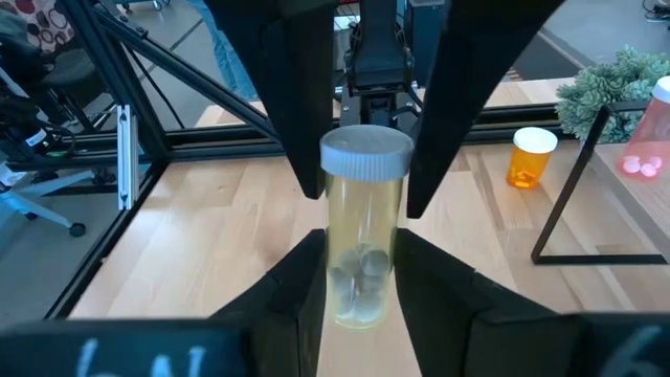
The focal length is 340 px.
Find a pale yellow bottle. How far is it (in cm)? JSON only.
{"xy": [366, 151], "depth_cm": 9.1}
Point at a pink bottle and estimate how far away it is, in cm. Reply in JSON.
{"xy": [645, 157], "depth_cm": 21.7}
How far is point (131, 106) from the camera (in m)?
0.492
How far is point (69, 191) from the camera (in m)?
1.887
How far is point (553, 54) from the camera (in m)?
2.581
